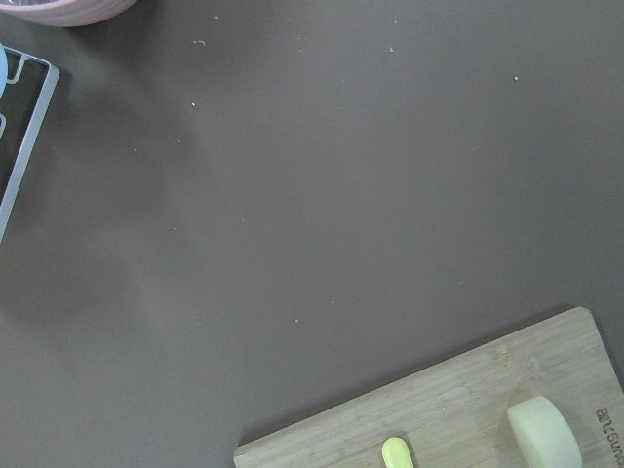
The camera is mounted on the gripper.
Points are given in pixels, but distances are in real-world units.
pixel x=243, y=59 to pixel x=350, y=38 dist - 3.8in
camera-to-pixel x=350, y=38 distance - 15.9in
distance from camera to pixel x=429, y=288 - 15.8in
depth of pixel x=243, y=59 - 15.8in
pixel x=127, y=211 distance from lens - 15.8in
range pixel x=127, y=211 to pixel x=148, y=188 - 1.1in
